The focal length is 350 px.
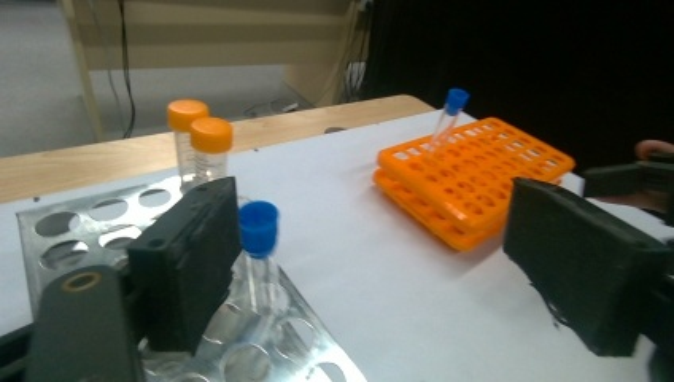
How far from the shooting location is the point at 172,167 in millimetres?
373

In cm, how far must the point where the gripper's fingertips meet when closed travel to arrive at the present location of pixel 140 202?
14.9

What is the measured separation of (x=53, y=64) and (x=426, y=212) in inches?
98.07

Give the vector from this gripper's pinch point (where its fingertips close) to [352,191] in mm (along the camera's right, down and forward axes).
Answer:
(7, -1, 257)

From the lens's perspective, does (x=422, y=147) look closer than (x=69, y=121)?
Yes

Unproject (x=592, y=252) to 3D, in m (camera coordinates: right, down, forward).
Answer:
(0.052, 0.013, 0.070)

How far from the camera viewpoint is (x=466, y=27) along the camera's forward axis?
3.922ft

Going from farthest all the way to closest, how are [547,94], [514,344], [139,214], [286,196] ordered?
[547,94] → [286,196] → [514,344] → [139,214]

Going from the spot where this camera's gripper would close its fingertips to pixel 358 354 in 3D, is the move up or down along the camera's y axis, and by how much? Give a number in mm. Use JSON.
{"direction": "down", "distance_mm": 106}

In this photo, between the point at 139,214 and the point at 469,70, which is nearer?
the point at 139,214

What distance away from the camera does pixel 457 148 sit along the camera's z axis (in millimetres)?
386

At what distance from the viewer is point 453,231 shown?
31.6cm

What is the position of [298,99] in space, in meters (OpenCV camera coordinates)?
(-0.240, -0.571, 2.156)

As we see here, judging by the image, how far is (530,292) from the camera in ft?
0.99

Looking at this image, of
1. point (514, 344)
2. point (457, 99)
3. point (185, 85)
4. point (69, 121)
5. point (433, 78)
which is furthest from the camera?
point (185, 85)

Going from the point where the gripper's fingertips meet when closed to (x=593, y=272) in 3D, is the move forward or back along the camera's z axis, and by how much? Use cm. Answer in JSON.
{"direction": "back", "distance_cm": 4.2}

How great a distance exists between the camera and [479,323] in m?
0.27

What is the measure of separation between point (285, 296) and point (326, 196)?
0.631 feet

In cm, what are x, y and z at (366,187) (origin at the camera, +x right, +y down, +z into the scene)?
(3.3, -0.4, 38.1)

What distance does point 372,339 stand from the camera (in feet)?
0.78

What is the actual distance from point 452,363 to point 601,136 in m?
0.97

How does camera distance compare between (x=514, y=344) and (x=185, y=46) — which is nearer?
(x=514, y=344)

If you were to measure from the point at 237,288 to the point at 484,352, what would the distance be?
187 millimetres

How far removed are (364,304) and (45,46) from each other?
280.7 cm

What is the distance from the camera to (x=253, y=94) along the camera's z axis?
6.895ft

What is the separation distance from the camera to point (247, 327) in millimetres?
151

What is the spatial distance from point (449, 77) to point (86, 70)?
1.34 m
